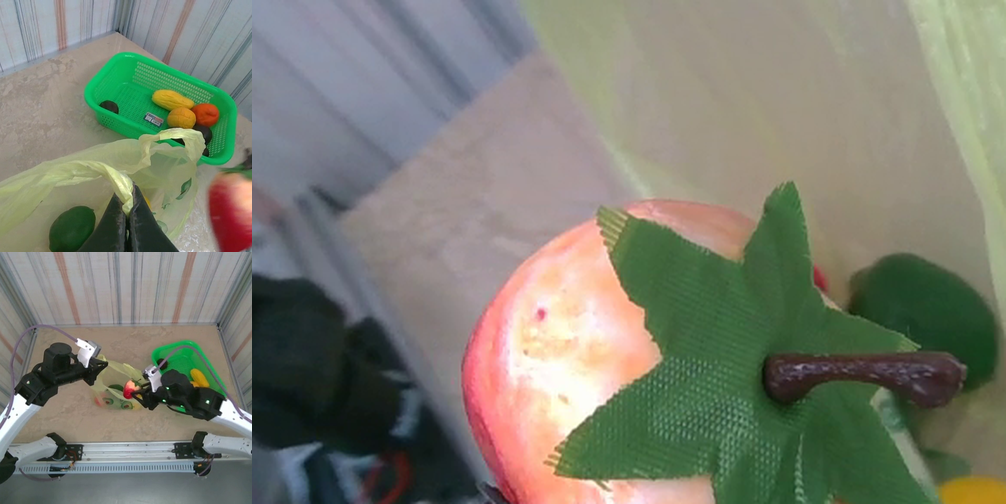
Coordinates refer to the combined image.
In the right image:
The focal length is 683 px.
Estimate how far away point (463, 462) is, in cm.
45.8
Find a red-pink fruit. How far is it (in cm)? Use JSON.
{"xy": [655, 492], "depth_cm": 6.9}
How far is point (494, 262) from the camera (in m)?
0.544
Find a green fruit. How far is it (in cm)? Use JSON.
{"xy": [924, 320], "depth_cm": 33.6}
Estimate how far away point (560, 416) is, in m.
0.075
